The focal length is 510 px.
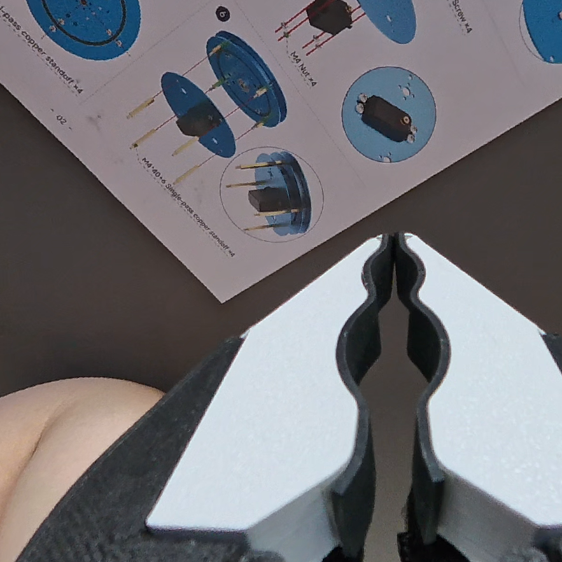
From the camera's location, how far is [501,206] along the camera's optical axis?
8.87 inches

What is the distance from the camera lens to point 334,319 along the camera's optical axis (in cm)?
10.0

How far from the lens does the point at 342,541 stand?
77 millimetres

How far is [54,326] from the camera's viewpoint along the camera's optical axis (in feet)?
0.987

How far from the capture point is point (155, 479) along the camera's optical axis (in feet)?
0.250

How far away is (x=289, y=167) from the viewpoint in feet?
0.766

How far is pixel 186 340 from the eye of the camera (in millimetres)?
295

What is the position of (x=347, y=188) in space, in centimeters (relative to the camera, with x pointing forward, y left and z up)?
(23.4, -3.3, 4.2)

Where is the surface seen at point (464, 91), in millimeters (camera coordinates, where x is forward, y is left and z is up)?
(203, -78, 80)

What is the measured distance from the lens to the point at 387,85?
0.680ft

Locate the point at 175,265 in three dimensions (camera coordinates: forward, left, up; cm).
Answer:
(27.0, 4.6, 0.8)

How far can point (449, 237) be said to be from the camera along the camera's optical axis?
23.9 centimetres
